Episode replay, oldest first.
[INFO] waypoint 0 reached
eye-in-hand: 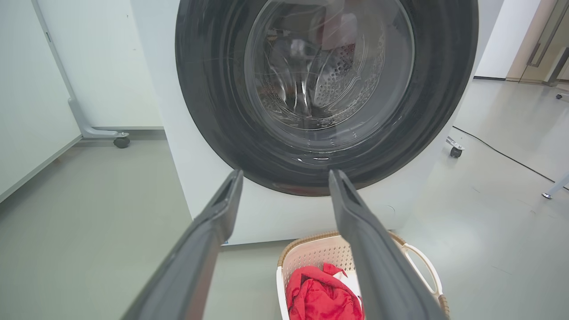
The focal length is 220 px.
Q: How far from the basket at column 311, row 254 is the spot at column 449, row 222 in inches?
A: 23 inches.
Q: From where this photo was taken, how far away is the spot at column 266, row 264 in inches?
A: 23 inches.
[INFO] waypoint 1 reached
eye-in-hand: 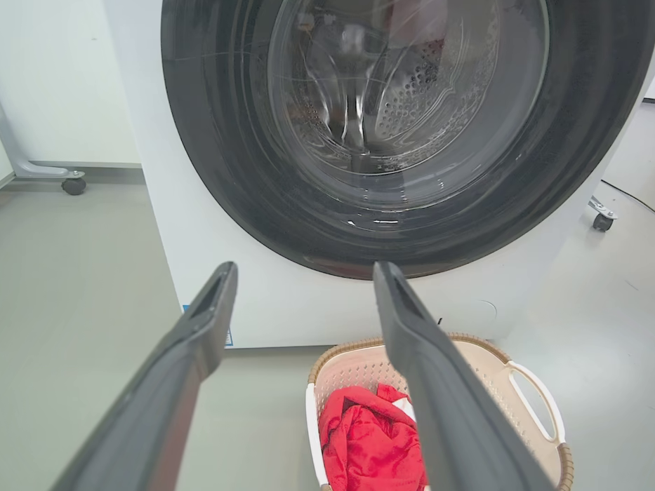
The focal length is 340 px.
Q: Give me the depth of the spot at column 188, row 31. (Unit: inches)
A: 12 inches.
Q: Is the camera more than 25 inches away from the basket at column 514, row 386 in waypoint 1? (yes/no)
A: No.
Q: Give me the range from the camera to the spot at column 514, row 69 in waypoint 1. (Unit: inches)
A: 16 inches.
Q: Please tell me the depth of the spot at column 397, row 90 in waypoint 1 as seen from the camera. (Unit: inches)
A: 16 inches.
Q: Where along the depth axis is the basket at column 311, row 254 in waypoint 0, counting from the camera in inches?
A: 20 inches.
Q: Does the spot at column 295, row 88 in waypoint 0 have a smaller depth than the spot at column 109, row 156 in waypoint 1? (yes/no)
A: Yes.
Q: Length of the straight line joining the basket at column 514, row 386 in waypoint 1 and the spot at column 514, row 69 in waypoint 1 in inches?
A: 16 inches.
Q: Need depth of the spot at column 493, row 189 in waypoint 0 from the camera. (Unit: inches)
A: 36 inches.
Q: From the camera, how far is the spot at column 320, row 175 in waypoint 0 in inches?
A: 18 inches.
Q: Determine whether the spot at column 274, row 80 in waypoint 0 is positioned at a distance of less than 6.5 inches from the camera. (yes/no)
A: No.
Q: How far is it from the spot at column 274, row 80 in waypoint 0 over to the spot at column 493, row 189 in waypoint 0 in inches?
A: 43 inches.
